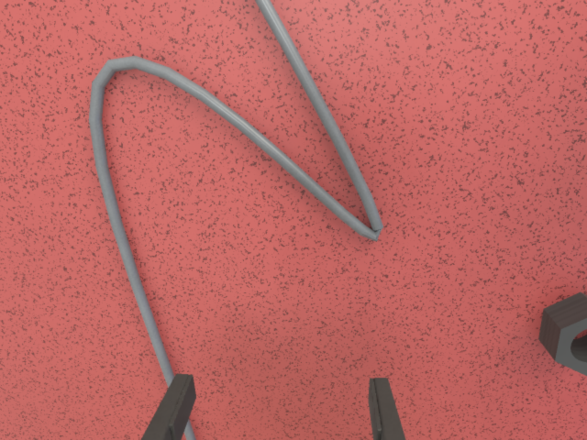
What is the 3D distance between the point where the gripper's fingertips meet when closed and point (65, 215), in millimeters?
142

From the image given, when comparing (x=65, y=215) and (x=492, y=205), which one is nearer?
(x=492, y=205)

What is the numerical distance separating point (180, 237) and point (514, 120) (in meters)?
0.162

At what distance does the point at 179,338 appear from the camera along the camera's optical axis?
226mm

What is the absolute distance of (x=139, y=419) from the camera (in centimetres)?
25.2

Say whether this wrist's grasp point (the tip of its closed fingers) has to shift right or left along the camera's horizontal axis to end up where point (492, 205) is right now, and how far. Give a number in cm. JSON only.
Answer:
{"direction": "right", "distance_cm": 9.6}

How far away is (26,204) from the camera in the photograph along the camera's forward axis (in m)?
0.204

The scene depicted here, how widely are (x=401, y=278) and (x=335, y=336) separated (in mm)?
49

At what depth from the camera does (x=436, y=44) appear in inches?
6.31

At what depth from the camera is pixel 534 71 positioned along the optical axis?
161 millimetres

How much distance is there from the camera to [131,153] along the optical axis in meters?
0.189

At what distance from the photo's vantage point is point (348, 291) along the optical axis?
206mm

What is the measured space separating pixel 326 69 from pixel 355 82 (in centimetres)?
1.3

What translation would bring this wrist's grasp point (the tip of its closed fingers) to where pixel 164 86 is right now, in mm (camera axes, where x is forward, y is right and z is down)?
(41, -52, -114)

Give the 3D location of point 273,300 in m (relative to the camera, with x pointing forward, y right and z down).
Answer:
(0.212, -0.010, 0.042)

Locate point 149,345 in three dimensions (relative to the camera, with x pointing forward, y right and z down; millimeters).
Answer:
(230, -82, 71)

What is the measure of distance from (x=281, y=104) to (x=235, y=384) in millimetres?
161

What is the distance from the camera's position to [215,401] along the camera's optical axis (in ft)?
0.793

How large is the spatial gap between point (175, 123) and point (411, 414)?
205 millimetres

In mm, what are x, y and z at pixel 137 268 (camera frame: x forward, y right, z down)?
(212, -81, 25)

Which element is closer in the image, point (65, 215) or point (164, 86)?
point (164, 86)

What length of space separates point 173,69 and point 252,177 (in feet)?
0.187

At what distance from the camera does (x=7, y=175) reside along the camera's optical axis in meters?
0.199
